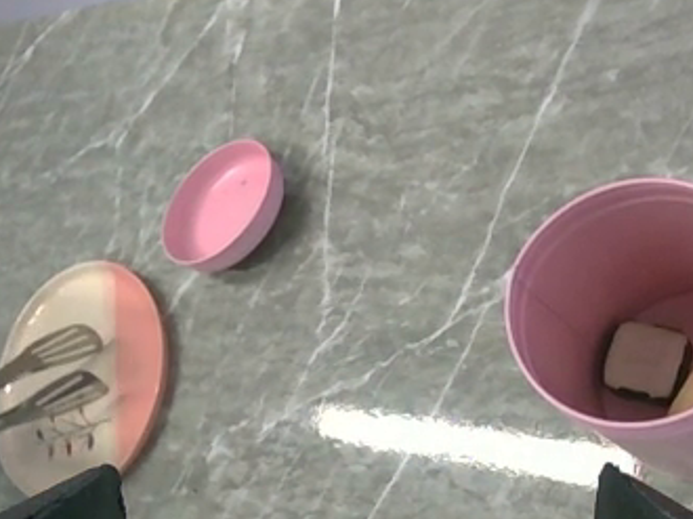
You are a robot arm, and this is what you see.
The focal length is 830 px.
Question: From the wrist camera view, is the pink cup on the gripper's left side? Yes or no?
Answer: No.

Question: What's the approach distance from the fingertips to the pink cup?
Answer: 230 mm.

